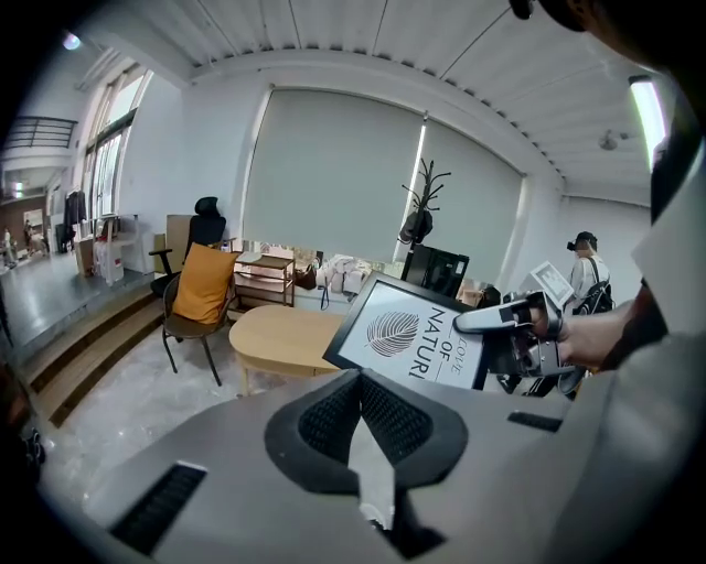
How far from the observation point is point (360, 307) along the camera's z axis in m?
0.240

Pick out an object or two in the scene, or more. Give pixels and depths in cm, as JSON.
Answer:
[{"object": "table", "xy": [276, 329], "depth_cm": 88.4}]

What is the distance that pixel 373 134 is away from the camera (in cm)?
139.8

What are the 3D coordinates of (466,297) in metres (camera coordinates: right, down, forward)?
(1.520, 0.191, 2.056)

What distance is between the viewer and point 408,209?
1.700 metres

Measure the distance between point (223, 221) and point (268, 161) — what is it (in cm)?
81.1

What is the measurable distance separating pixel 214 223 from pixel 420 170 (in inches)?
84.76

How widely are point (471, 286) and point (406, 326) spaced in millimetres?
2438

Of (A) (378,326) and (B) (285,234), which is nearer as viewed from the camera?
(A) (378,326)

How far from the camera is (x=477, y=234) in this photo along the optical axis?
5.983 feet

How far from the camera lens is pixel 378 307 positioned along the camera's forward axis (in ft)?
0.773

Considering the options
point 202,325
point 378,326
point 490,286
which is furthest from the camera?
point 490,286

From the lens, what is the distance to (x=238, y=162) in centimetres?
121.8

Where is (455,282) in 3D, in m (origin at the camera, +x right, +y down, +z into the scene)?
(0.899, -0.015, 1.382)

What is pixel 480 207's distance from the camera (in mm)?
1707

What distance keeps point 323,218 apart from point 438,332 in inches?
67.48

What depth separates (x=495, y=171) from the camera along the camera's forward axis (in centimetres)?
154.4
